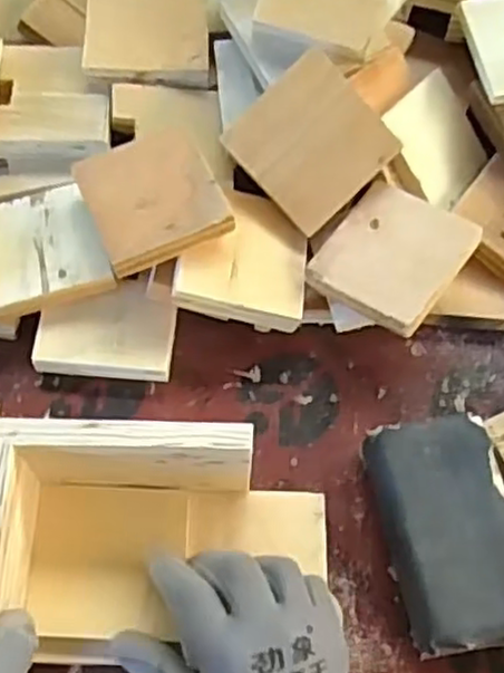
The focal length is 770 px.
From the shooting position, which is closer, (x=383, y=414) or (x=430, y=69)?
(x=383, y=414)

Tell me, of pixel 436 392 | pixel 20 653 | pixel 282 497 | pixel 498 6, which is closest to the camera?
pixel 20 653

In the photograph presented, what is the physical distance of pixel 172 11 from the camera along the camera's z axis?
1.944 feet

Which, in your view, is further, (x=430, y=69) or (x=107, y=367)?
(x=430, y=69)

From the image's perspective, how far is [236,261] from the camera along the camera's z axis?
1.707 ft

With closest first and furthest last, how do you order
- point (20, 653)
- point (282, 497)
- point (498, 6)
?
point (20, 653) → point (282, 497) → point (498, 6)

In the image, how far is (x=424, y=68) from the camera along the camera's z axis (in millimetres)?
608

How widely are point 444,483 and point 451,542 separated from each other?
0.121ft

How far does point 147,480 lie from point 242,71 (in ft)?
0.999

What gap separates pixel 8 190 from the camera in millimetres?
553

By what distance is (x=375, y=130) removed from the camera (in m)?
0.527

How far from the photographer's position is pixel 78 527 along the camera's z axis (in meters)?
0.460

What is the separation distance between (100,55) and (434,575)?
41.9 centimetres

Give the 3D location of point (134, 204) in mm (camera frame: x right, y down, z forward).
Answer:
(-76, -84, 505)

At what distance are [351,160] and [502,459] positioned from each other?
222 millimetres

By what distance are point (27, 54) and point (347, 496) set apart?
39.4 centimetres

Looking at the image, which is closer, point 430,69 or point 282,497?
point 282,497

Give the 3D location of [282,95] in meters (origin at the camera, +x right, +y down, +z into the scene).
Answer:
(0.021, -0.160, 0.527)

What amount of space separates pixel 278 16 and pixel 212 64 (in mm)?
64

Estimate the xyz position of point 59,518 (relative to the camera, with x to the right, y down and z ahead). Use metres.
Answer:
(-0.116, 0.110, 0.461)

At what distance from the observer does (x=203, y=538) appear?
461 mm

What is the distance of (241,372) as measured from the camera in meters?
0.535

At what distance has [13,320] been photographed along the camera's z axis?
1.761 feet
